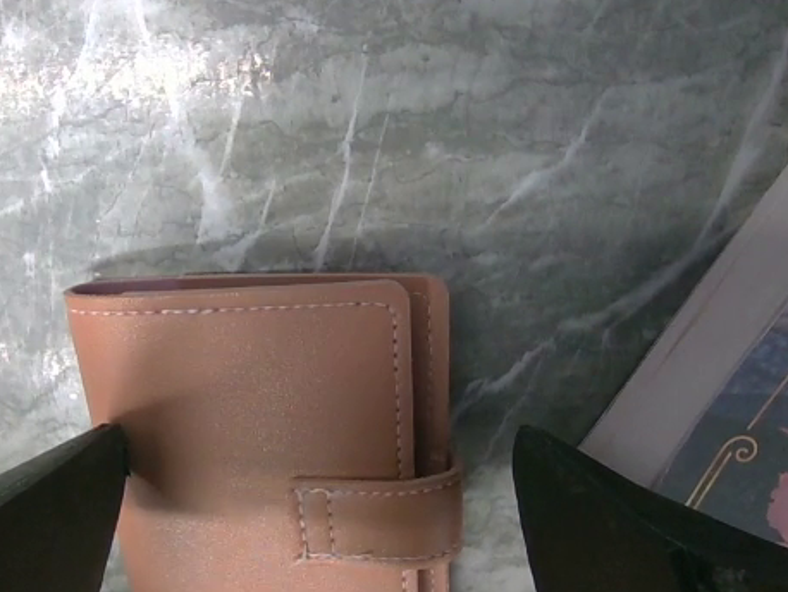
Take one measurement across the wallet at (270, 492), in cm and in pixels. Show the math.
True span: about 7.3 cm
Opposite edges: (123, 500), (460, 482)
Apparent span = sqrt((460 - 123)^2 + (500 - 482)^2) = 337 px
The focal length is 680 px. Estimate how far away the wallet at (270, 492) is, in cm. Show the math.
Distance from the camera = focal length * true span / apparent span = 680 * 7.3 / 337 = 14.7 cm
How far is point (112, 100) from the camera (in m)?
0.137
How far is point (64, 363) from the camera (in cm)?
15.9
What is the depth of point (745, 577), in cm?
6.7
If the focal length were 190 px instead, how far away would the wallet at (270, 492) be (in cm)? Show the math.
Distance from the camera = focal length * true span / apparent span = 190 * 7.3 / 337 = 4.1 cm
